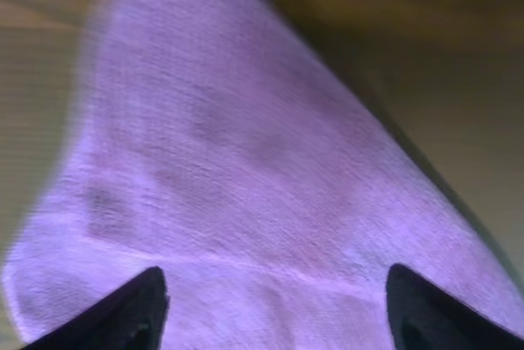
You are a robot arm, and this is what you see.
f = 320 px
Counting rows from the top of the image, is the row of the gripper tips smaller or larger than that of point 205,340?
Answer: smaller
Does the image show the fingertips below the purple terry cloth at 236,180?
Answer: yes
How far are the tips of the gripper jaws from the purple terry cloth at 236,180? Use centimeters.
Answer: 7.6
